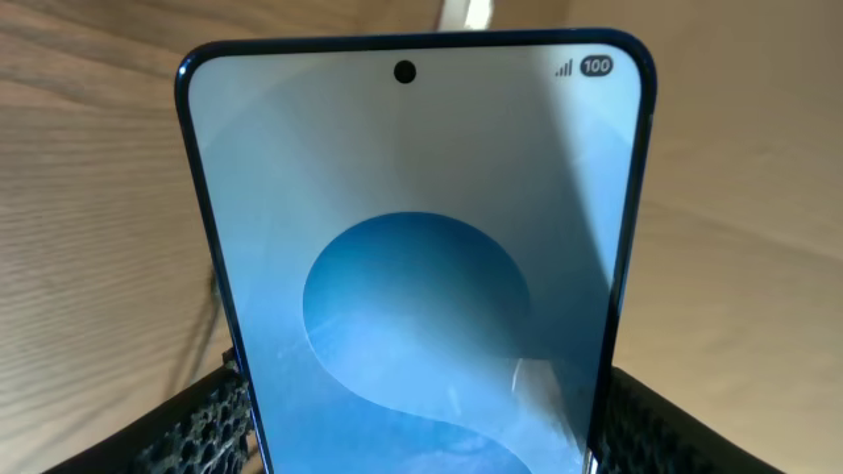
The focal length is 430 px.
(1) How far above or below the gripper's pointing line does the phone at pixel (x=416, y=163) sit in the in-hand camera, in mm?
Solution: up: 51
